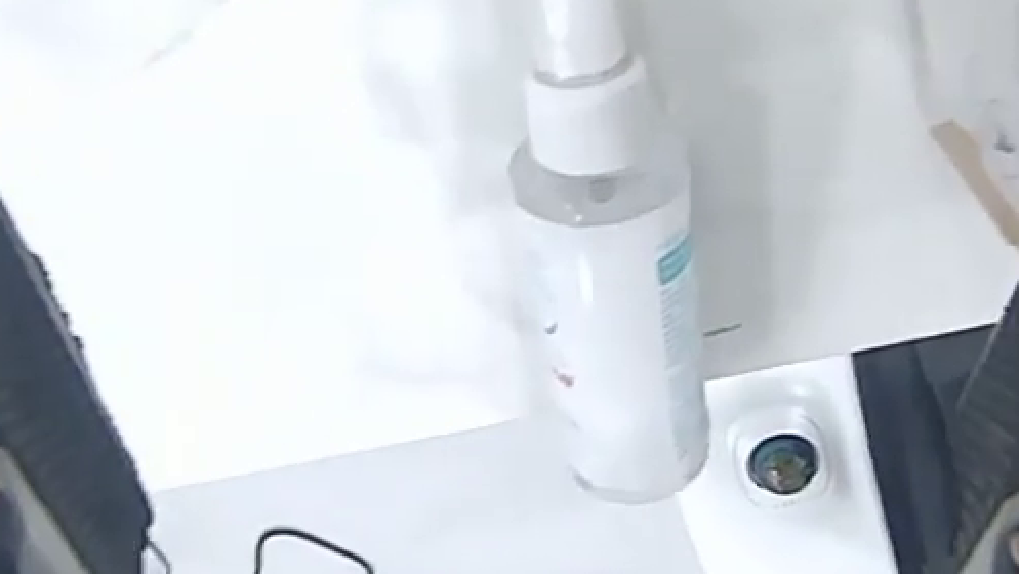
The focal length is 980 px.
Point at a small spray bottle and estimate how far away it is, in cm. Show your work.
Position in the image: (607, 281)
Endpoints: (514, 214), (691, 201)
Size in the image = √((691 - 514)² + (214 - 201)²) = 177 px
True size ≈ 3.8 cm
Depth = focal length · true size / size in the image = 980 · 3.8 / 177 = 21.0 cm
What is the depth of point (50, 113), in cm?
22.6
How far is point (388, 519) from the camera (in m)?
1.212
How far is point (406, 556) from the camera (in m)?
1.246
